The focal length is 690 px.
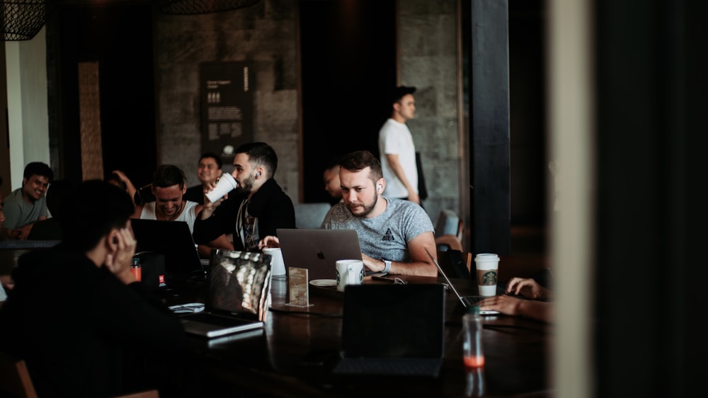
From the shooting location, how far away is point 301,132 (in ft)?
27.3

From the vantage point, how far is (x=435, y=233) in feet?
21.3

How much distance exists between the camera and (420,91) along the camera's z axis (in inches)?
322

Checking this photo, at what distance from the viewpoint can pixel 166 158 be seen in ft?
27.8

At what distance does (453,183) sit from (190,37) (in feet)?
11.9

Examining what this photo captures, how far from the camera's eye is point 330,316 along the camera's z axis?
7.99ft

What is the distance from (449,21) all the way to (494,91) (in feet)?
15.4

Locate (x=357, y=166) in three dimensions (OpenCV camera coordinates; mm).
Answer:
(20, -172, 3605)

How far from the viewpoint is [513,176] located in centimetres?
1258

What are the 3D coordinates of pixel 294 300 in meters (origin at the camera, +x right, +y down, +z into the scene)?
(-0.23, 0.39, 2.64)

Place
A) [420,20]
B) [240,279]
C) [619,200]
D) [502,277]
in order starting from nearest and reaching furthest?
[619,200], [240,279], [502,277], [420,20]

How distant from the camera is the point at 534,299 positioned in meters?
2.63

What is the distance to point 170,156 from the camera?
848cm

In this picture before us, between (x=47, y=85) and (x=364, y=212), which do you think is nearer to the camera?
(x=364, y=212)

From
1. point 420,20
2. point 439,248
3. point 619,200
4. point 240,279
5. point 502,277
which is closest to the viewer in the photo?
point 619,200

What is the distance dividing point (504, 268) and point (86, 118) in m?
6.74

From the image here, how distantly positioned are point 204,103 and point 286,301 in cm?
606

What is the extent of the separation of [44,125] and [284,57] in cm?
309

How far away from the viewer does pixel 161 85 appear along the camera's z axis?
333 inches

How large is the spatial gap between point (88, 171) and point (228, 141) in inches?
71.0

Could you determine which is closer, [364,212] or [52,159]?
[364,212]

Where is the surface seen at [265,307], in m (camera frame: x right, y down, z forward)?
(-0.30, 0.37, 2.34)
